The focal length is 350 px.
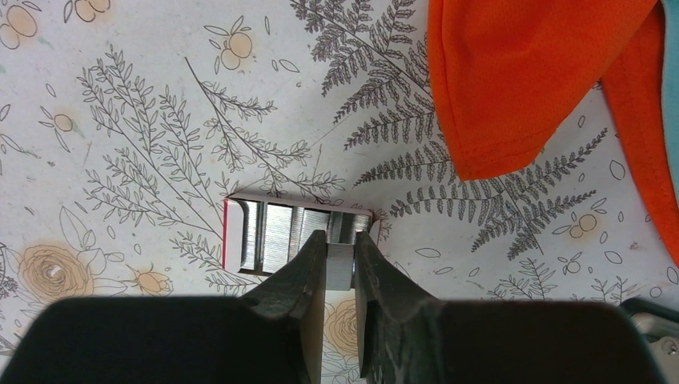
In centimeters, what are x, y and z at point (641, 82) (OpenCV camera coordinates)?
(11.9, -4.5, 13.7)

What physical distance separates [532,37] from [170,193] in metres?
0.169

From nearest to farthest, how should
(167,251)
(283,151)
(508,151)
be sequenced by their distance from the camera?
(508,151)
(283,151)
(167,251)

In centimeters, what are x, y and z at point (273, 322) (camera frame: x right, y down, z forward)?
(-0.9, 1.6, 4.3)

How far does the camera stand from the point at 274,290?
3.24 inches

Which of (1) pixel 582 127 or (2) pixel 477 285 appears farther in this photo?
(2) pixel 477 285

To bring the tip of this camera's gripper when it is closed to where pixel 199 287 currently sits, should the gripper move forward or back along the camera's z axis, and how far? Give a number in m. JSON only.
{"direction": "forward", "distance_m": 0.038}

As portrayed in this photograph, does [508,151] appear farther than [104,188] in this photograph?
No

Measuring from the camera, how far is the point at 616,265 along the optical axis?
6.68 inches

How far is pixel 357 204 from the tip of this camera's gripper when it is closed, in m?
0.024

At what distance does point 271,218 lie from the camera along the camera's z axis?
0.163 metres

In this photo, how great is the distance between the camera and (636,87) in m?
0.138

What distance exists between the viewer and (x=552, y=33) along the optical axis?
120 mm

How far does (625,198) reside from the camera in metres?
0.158

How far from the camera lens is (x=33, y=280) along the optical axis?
192 millimetres

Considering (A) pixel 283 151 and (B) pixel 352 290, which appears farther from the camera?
(B) pixel 352 290

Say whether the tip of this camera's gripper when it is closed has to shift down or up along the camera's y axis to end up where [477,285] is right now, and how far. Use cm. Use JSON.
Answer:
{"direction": "down", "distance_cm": 2.8}

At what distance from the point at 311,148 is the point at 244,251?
61 millimetres

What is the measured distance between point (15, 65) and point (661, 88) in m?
0.274

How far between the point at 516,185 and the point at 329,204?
0.286 feet

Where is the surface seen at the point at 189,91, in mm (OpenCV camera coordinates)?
(-68, -46, 153)

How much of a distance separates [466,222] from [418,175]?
0.034 metres

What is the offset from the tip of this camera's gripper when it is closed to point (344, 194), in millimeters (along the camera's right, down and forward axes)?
(2, -19, 16)

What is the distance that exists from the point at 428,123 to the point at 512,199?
0.179ft

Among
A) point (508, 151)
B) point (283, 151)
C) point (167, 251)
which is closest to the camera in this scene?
point (508, 151)

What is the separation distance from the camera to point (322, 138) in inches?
6.17

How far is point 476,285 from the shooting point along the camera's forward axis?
178mm
